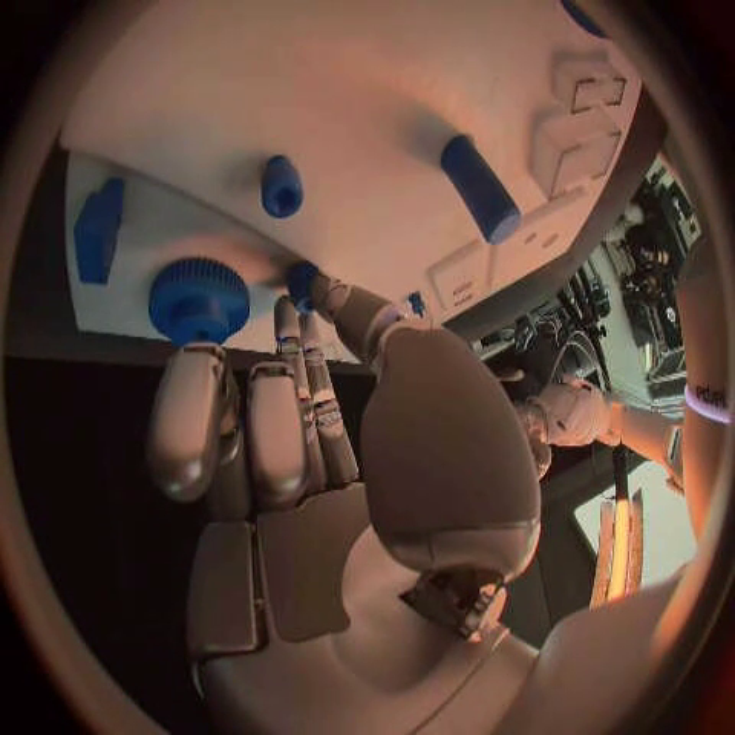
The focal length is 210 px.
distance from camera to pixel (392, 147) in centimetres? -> 6.1 centimetres
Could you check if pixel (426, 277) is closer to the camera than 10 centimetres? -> nope
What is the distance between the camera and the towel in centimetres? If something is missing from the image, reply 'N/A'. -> N/A
